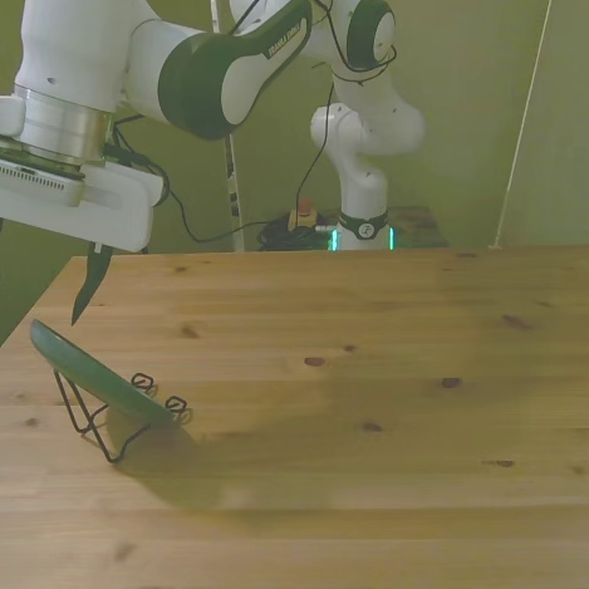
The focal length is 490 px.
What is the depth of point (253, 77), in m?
0.478
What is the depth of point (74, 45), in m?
0.406
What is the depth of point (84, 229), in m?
0.480
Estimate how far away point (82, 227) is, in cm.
47.9
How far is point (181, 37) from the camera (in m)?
0.449
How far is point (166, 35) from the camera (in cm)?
45.4
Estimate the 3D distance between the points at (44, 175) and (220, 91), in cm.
18.5
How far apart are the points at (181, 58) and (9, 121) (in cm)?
15.9
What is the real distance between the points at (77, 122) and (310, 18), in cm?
31.3
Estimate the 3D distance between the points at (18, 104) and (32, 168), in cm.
6.1
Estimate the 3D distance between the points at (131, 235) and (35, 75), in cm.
15.7
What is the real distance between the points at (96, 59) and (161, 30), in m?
0.076
